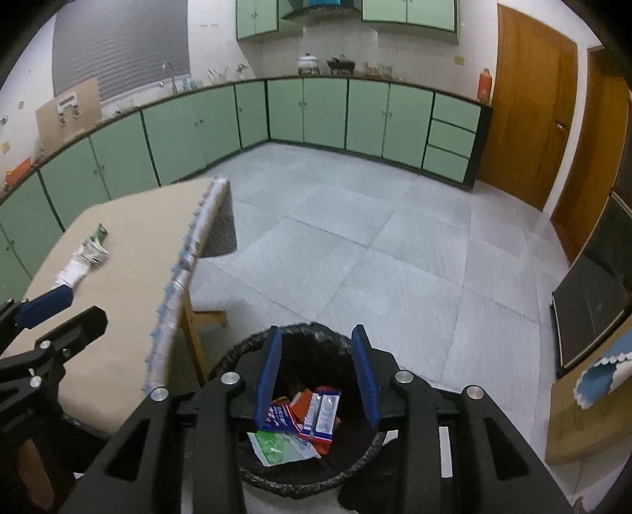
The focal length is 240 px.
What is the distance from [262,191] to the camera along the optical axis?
1.573 metres

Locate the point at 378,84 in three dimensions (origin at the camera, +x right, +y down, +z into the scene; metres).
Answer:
(0.502, -1.487, 1.496)

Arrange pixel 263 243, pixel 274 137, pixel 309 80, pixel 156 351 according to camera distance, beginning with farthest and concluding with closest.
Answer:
pixel 274 137 > pixel 309 80 > pixel 263 243 > pixel 156 351

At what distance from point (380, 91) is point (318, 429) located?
2.153 metres

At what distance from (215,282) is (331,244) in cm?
56.7

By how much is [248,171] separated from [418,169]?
1.436 meters

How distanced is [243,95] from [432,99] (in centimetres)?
169.5

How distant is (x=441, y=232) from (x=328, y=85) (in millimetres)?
1612

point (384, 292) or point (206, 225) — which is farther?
point (384, 292)

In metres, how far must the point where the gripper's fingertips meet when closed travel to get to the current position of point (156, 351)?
0.218

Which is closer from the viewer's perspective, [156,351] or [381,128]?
[156,351]

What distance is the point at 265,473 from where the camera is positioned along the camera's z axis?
1.000ft

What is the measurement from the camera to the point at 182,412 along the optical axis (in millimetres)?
62

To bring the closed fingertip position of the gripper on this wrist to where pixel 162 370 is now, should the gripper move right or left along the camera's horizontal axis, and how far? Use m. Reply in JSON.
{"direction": "left", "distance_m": 0.173}

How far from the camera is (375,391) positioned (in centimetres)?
7.1

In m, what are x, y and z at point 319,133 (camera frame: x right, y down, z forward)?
(0.033, -1.318, 2.093)

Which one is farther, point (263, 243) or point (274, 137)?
point (274, 137)

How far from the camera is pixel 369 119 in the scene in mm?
1752

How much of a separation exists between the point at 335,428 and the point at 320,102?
234.9cm

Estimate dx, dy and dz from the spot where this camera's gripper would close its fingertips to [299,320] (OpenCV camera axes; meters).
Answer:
(-0.062, 0.151, 0.741)

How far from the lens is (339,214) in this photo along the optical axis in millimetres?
1353

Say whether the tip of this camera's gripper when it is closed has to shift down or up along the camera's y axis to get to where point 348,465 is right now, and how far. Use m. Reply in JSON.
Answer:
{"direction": "down", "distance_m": 0.303}

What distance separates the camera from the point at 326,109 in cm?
187.9

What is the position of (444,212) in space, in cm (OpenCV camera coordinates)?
(84.4, -37.1, 141.2)

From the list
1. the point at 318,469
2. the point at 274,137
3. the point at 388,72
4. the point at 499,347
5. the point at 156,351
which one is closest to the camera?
the point at 156,351

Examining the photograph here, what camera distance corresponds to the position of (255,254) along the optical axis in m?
1.120

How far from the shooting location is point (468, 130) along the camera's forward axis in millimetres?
1348
